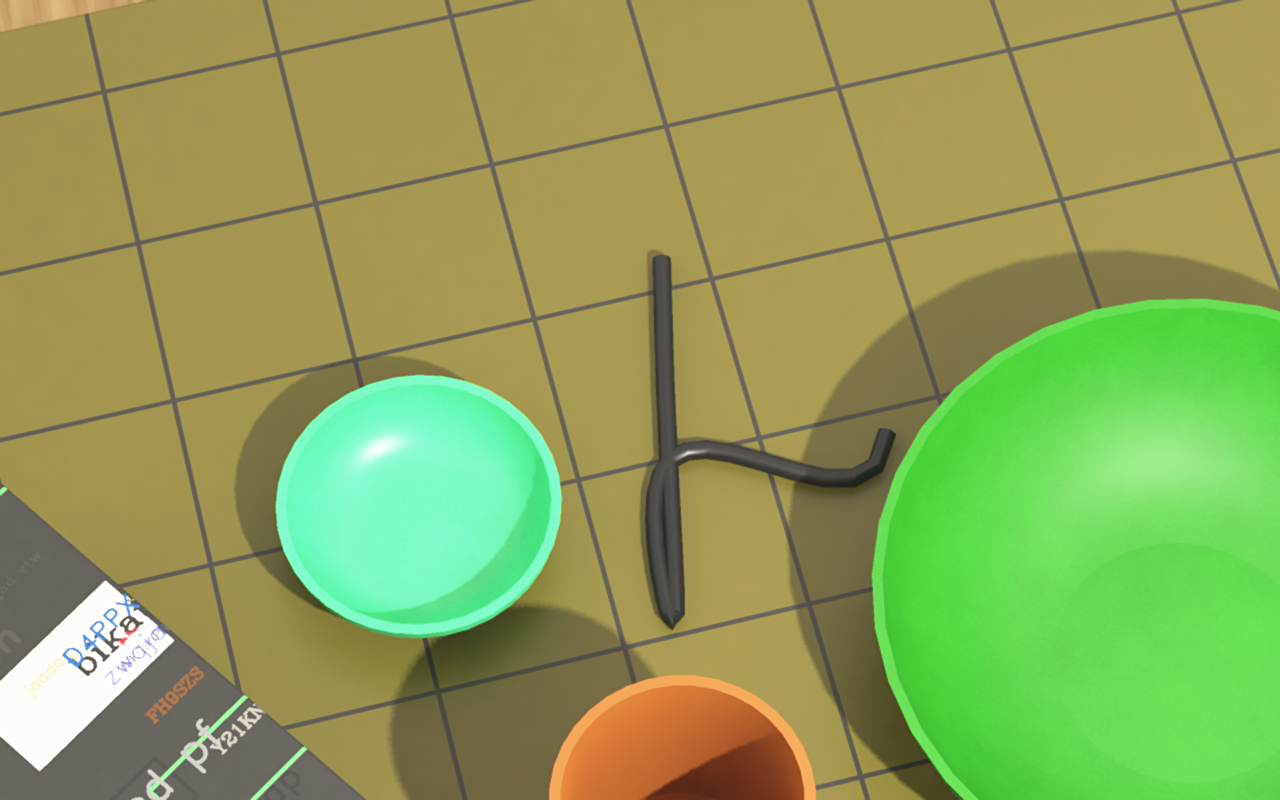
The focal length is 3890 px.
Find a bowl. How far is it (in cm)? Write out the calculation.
Pixel: (418, 506)
Edge pixels: (276, 506), (560, 506)
Apparent span = 560 - 276 = 284 px
True span: about 8.6 cm
Distance from the camera = focal length * true span / apparent span = 3890 * 8.6 / 284 = 117.8 cm
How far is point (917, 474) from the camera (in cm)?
115.3
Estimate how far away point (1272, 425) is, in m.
1.189
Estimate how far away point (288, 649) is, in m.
1.180
